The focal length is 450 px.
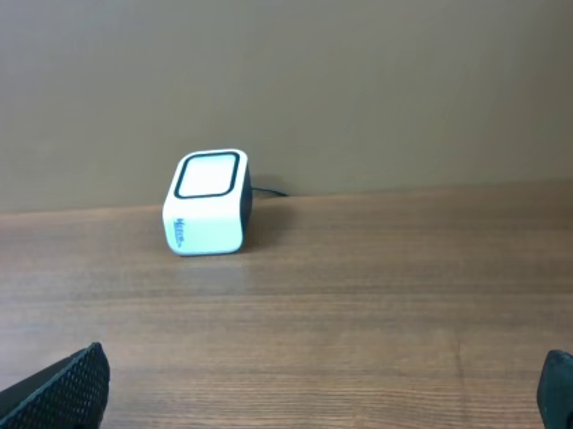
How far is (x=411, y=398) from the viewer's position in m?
0.311

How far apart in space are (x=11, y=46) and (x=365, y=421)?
638 mm

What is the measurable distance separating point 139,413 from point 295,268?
205 millimetres

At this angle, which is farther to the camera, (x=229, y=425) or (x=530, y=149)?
(x=530, y=149)

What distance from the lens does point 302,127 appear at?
1.986 feet

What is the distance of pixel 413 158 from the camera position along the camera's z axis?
0.601 metres

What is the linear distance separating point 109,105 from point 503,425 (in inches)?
23.51

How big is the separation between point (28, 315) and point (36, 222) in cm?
26.1

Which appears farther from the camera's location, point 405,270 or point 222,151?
point 222,151

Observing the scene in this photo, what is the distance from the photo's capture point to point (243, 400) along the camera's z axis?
0.333 meters

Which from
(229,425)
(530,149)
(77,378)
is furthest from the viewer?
(530,149)

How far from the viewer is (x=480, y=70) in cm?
53.5

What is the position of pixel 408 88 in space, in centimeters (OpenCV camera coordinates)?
(15.7, -16.2, 55.9)

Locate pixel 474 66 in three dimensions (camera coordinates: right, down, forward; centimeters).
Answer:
(23.5, -18.5, 53.4)

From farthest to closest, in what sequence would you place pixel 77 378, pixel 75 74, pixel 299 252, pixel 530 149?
pixel 75 74
pixel 530 149
pixel 299 252
pixel 77 378

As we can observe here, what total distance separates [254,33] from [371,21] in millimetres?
146

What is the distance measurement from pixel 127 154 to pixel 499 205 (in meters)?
0.518

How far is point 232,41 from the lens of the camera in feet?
1.864

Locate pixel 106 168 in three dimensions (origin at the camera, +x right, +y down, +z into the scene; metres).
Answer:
(-0.263, -0.069, 0.682)

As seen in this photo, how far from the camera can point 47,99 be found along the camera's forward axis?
64.5 cm

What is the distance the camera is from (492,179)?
59.7cm

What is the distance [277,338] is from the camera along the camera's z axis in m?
0.387

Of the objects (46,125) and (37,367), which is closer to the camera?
(37,367)
